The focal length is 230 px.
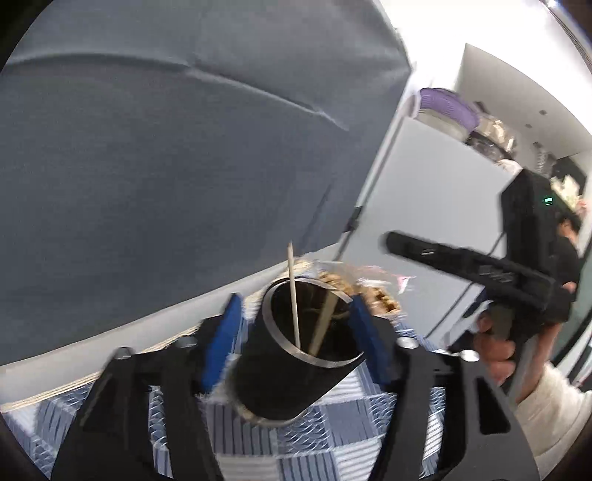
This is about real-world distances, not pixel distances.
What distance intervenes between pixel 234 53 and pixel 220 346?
0.237 m

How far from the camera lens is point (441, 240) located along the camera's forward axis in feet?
2.052

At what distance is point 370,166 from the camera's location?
2.013ft

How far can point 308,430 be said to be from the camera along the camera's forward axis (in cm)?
21.7

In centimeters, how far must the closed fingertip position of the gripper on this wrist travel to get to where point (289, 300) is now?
9.0

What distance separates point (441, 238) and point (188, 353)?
756mm

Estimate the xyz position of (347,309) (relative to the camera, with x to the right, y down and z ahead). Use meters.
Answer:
(0.053, 0.070, 0.221)

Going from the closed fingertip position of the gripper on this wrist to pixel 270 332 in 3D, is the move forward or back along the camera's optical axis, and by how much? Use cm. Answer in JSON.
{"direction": "forward", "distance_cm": 2.4}

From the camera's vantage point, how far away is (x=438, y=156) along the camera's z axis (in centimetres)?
57.6

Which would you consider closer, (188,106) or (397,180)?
(188,106)

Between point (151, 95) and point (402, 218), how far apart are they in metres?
0.737

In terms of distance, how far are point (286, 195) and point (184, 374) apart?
33.4 centimetres

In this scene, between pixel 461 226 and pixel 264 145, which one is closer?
pixel 264 145

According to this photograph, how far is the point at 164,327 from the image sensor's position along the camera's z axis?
0.896 feet

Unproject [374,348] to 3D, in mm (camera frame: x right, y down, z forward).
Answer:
(31, 42, 79)

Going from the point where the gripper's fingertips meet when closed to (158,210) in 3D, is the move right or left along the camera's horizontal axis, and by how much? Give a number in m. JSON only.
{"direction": "left", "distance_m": 0.139}

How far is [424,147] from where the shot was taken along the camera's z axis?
0.598m

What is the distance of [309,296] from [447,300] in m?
0.671

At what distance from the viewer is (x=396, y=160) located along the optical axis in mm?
662

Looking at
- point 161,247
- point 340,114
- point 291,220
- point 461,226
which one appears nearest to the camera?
point 161,247

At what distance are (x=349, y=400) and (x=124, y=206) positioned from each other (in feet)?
1.239

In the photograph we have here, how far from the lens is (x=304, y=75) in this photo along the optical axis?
239mm

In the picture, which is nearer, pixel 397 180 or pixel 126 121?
pixel 126 121

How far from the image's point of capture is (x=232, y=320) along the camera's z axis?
0.333 feet

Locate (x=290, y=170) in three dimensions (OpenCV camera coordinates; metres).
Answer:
(-0.007, -0.108, 0.338)

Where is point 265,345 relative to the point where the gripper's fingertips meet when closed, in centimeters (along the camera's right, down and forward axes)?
(-2.2, 4.4, 2.8)

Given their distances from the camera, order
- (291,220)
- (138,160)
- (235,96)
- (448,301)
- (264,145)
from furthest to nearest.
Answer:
(448,301), (291,220), (264,145), (235,96), (138,160)
